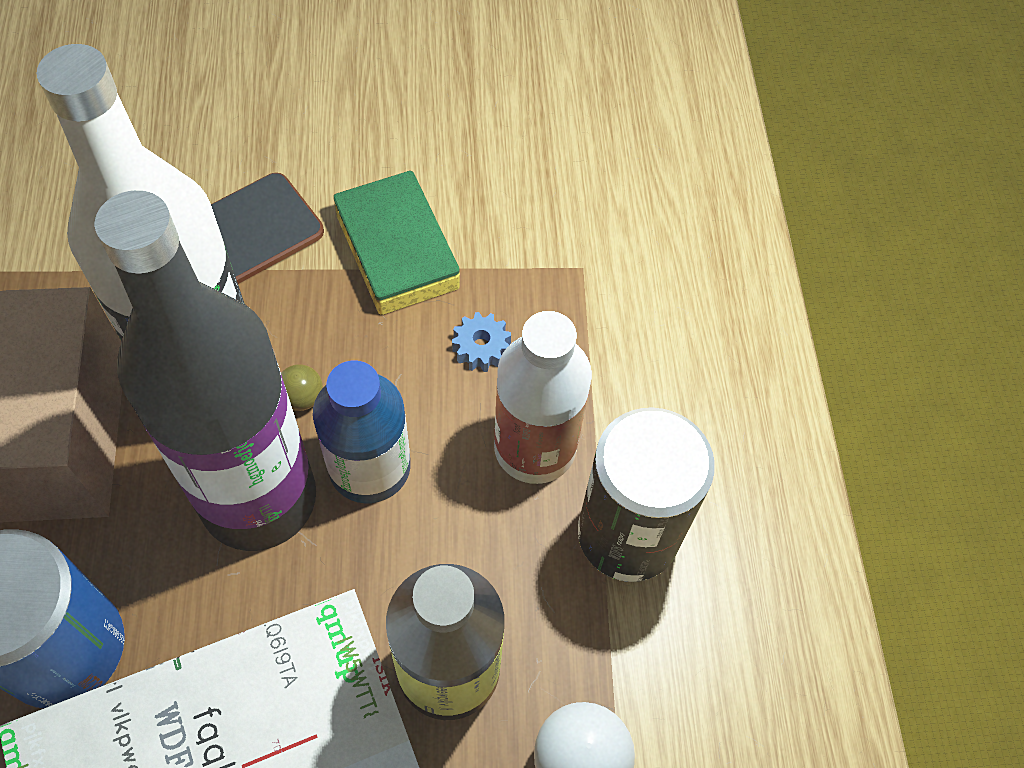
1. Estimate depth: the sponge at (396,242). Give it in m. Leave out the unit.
0.783
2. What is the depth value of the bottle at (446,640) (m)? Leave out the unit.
0.550
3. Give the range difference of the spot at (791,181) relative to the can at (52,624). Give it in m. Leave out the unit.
1.241
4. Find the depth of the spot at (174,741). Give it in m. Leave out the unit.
0.615
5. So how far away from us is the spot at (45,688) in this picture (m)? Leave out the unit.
0.609
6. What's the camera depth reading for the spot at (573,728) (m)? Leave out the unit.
0.605
